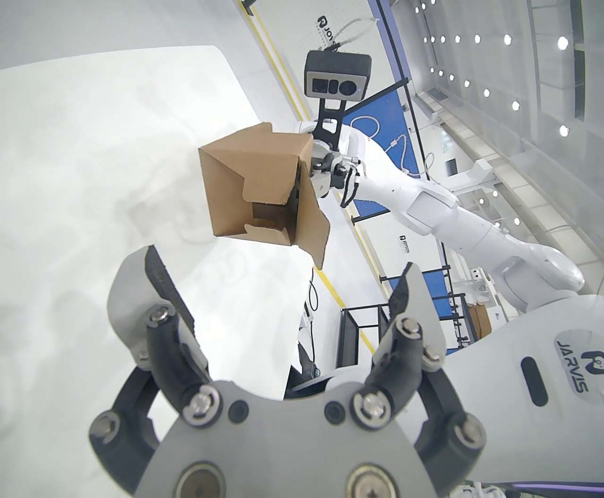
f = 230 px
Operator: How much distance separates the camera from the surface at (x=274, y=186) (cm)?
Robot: 17.1 centimeters
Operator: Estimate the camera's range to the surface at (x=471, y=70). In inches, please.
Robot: 161.2 inches
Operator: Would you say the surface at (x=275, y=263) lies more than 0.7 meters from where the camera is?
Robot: no
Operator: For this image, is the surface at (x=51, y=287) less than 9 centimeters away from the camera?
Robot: no
